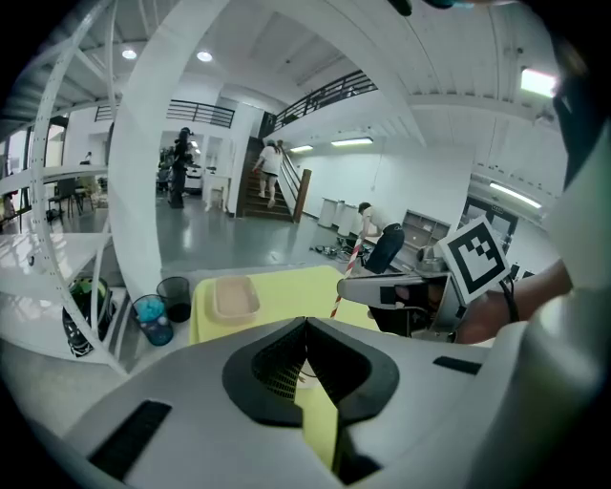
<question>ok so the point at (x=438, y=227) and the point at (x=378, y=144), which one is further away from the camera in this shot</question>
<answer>The point at (x=378, y=144).</answer>
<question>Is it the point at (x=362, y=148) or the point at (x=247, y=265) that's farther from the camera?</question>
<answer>The point at (x=362, y=148).</answer>
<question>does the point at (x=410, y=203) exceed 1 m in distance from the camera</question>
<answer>Yes.</answer>
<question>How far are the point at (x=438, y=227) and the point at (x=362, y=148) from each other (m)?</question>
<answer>About 2.60 m.</answer>
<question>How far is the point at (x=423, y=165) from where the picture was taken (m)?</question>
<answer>About 2.18 m.</answer>
